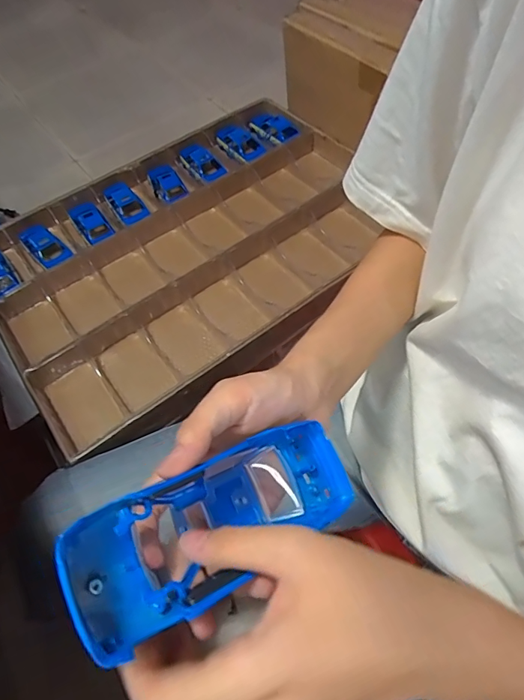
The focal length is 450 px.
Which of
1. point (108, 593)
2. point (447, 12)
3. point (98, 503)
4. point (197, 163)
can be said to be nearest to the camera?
point (108, 593)

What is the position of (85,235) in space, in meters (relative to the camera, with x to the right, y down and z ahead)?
(-0.302, -0.196, 0.764)

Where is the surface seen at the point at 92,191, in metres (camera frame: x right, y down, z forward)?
(-0.303, -0.283, 0.794)

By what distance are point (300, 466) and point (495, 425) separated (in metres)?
0.142

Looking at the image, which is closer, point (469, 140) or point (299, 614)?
point (299, 614)

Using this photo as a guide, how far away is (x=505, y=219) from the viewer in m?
0.223

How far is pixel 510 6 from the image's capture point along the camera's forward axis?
0.201 meters

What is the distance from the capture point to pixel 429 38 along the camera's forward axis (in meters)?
0.240

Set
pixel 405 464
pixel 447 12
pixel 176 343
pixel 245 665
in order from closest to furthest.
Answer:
pixel 245 665 → pixel 447 12 → pixel 405 464 → pixel 176 343

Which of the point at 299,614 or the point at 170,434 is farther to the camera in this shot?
the point at 170,434

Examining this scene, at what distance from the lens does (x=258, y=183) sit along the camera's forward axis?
0.838m

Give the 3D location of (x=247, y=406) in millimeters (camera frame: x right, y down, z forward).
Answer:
(-7, 27, 222)

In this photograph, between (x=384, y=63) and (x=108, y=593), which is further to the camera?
(x=384, y=63)

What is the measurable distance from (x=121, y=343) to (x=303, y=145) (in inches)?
20.47

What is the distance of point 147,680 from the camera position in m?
0.173

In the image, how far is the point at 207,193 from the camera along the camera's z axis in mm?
775

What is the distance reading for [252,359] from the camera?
0.611 metres

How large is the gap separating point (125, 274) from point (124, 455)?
35.0 centimetres

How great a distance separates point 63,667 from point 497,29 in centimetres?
99.4

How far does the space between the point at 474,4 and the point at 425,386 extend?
0.236m

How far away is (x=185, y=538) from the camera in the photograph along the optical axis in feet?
0.666

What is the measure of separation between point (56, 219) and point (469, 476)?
747mm

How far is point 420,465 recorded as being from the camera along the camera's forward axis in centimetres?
35.3
